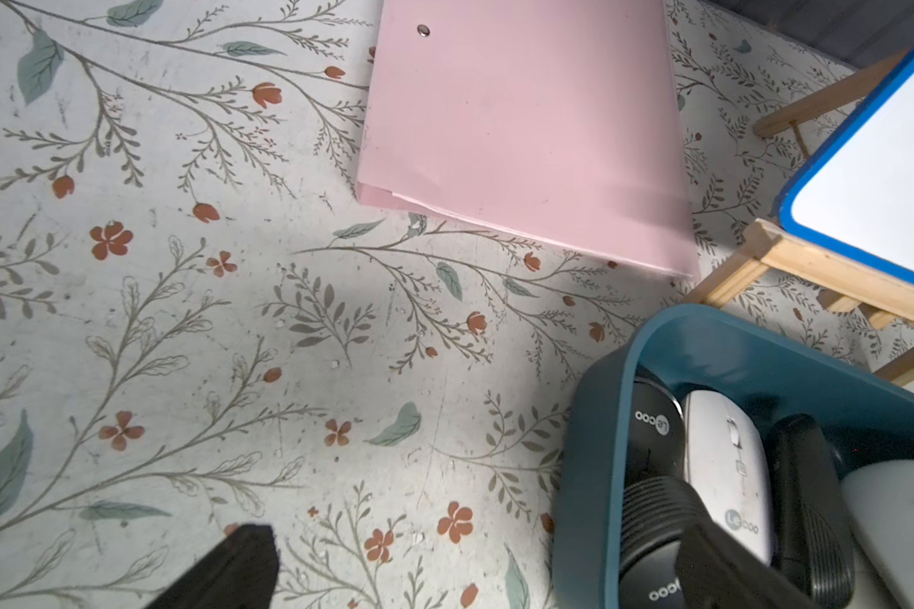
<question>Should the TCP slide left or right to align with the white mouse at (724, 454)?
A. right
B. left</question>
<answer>A</answer>
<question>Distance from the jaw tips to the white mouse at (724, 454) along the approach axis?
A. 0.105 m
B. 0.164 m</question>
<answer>A</answer>
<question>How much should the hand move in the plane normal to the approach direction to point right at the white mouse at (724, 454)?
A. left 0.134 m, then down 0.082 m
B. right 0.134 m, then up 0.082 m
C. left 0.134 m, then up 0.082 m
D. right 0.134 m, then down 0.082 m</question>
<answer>D</answer>
